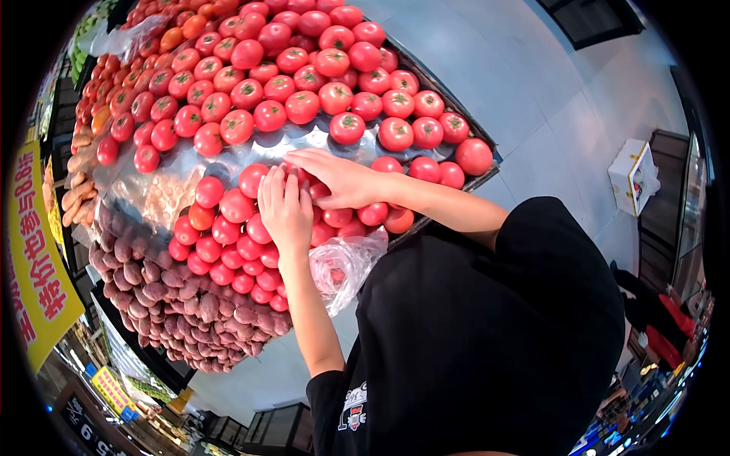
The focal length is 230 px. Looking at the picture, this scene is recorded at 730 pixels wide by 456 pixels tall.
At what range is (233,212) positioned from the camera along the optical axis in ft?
1.351

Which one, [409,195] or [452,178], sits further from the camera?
[452,178]

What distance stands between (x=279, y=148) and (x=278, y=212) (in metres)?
0.155

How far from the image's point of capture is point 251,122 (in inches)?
14.03

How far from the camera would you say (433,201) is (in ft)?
1.225

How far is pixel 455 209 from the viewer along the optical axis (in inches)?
14.63

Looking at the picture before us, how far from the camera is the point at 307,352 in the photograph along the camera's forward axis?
417 millimetres

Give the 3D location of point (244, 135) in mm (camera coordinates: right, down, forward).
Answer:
(-218, -188, 355)

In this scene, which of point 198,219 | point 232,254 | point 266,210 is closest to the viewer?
point 266,210

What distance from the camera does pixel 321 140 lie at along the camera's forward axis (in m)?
0.436

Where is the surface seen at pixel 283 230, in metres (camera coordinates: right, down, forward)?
(-0.132, -0.013, 0.364)

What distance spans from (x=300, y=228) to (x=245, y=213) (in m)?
0.147

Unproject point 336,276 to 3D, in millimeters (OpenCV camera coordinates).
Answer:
(-73, 101, 604)

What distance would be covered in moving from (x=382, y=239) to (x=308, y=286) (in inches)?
8.77

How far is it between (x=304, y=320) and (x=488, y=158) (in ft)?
1.737

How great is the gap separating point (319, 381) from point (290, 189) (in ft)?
1.127

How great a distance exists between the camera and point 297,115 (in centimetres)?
38.2

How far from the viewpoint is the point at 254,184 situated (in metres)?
0.393

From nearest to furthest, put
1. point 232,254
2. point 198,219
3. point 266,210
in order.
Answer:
point 266,210 < point 198,219 < point 232,254

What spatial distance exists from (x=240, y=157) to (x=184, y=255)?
0.953 ft

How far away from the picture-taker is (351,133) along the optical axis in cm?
41.2

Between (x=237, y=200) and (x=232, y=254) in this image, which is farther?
(x=232, y=254)

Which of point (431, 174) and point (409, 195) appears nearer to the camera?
point (409, 195)
